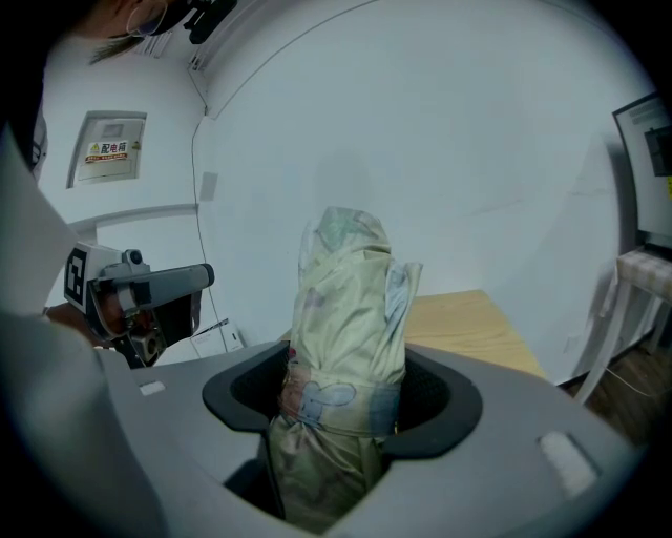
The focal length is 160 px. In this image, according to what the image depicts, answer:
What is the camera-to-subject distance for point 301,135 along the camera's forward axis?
525mm

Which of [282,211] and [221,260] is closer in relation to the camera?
[282,211]

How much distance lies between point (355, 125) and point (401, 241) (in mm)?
430

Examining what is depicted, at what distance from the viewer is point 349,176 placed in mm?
499

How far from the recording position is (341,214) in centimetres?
9.8

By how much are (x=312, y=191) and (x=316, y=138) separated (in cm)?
21.3

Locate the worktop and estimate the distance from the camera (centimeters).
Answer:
(473,327), 27.2 centimeters

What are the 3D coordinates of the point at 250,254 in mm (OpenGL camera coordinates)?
(-491, 56, -829)

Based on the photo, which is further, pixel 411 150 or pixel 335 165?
pixel 335 165

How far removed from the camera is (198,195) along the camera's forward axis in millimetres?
792

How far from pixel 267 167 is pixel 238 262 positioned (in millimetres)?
586

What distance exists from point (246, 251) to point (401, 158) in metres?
0.874

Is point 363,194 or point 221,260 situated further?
point 221,260

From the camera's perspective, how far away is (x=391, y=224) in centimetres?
48.4

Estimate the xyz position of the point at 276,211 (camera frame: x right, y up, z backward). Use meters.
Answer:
(-0.273, 0.240, -0.670)

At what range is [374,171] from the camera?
461 mm

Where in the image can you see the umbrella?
(347, 348)

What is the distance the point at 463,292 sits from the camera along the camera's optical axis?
1.384 ft

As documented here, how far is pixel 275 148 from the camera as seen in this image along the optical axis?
0.589 m
